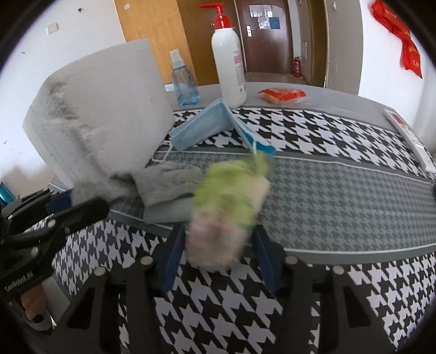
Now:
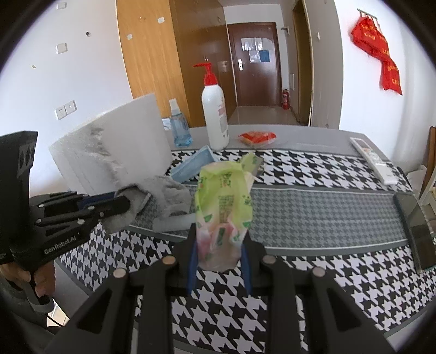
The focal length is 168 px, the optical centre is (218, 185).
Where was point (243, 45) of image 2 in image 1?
[252, 12]
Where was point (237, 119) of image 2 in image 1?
hidden
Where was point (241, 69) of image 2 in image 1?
[250, 35]
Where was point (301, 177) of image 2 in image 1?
[344, 148]
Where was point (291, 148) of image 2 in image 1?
[325, 111]
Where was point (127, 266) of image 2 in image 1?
[112, 274]
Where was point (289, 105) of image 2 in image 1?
[301, 73]
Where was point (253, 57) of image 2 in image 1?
[262, 24]
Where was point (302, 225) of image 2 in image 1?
[356, 217]
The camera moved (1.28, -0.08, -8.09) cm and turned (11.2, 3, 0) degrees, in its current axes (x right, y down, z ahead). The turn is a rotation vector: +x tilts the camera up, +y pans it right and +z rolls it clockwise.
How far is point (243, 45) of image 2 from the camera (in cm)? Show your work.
Same point in image 1: (252, 12)
Lens distortion: too large to triangulate
Depth ≈ 255.8 cm
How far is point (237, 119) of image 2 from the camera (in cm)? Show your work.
Same point in image 1: hidden, so can't triangulate
Depth ≈ 278.3 cm
